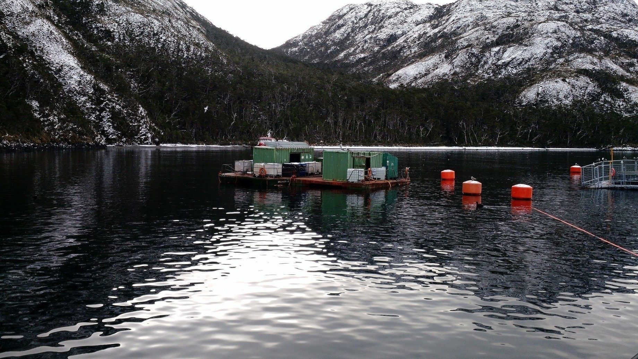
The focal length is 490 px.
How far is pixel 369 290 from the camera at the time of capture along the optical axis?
21.1m

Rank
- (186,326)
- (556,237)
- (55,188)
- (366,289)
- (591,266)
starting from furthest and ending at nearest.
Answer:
(55,188)
(556,237)
(591,266)
(366,289)
(186,326)

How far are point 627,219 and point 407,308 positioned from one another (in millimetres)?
31850

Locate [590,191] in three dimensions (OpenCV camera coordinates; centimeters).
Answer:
(3508, 161, 6316)

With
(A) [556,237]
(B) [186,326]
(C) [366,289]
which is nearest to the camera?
(B) [186,326]

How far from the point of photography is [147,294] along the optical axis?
65.4 ft

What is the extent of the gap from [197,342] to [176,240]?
15678 millimetres

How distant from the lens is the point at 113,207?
43.1 m

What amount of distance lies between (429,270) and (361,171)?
3884cm

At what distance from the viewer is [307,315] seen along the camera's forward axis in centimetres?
1809

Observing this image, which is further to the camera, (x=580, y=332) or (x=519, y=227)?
(x=519, y=227)

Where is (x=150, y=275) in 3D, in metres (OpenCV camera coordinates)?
(-7.80, 4.44, 22.61)

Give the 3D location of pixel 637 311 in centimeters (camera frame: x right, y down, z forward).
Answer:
(1242, 514, 1909)

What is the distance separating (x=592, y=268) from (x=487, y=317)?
1090 cm

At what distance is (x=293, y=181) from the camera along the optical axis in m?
65.1

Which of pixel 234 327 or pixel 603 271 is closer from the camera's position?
pixel 234 327

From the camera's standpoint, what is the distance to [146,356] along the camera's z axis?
14.5 m

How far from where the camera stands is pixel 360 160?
6556 centimetres

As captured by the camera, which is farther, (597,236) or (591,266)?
(597,236)

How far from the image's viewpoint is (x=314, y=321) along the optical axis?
57.5 ft

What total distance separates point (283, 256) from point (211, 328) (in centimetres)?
1047

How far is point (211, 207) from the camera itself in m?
45.0

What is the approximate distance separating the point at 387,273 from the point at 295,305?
20.7 feet
